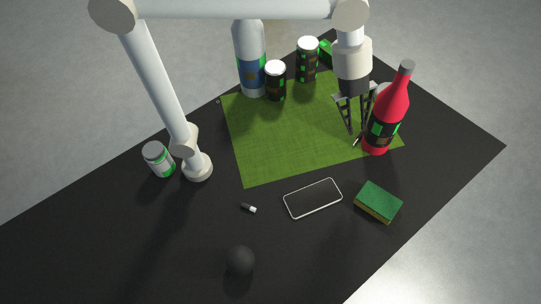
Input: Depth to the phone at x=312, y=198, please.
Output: It's about 82.2 centimeters away.
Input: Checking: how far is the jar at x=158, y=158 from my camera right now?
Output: 80.8 centimeters.
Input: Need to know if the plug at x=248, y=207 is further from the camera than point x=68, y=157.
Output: no
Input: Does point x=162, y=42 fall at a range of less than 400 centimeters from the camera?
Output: yes
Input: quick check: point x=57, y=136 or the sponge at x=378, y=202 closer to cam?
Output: The sponge at x=378, y=202 is closer.
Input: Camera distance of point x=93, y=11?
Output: 43.8 centimeters.
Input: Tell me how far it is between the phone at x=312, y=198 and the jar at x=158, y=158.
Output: Approximately 40.7 centimeters.
